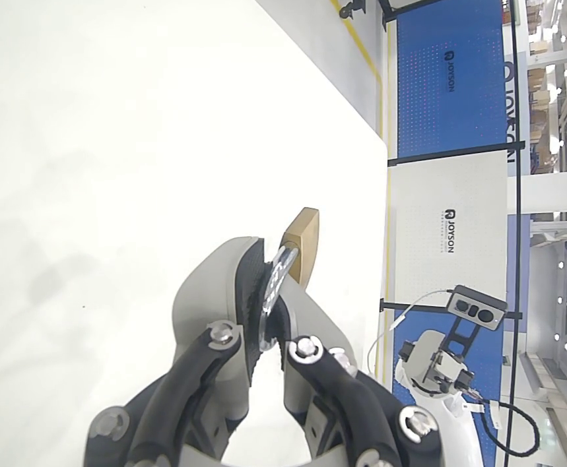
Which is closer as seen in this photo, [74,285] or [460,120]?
[74,285]

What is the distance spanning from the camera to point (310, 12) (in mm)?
1996

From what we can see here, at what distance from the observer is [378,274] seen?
727mm

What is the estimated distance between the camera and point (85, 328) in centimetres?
17.8

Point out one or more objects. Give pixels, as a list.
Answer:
- brass padlock (302, 241)

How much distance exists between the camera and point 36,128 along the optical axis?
160 mm

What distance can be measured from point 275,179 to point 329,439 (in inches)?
11.87

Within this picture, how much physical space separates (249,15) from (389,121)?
3227 mm

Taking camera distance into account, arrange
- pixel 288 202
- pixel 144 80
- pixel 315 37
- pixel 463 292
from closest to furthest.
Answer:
1. pixel 144 80
2. pixel 288 202
3. pixel 463 292
4. pixel 315 37

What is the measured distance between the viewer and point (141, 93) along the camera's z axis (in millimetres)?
214

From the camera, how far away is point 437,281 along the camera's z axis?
2894 mm

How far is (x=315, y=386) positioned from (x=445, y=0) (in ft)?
12.672

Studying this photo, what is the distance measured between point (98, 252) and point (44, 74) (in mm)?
98

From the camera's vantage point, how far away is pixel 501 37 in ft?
8.959

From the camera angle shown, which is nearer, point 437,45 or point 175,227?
point 175,227

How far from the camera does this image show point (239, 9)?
0.300 meters

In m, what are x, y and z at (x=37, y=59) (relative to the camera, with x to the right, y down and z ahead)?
(-0.126, -0.090, 0.160)

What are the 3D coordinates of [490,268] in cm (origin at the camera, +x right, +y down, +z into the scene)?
(176.0, 29.2, 267.8)
